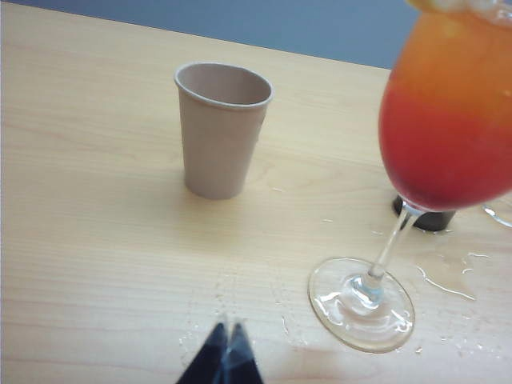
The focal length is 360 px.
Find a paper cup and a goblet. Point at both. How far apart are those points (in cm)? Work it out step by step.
Paper cup: at (220, 131), depth ≈ 25.9 cm
Goblet: at (449, 128), depth ≈ 14.1 cm
Gap across the image ≈ 10.4 cm
Depth gap = 25.9 - 14.1 = 11.8 cm
Distance = √(gap across the image² + depth gap²) = √(10.4² + 11.8²) = 15.7 cm
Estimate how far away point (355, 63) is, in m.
0.685
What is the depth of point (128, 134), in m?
0.362
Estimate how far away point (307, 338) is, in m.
0.223
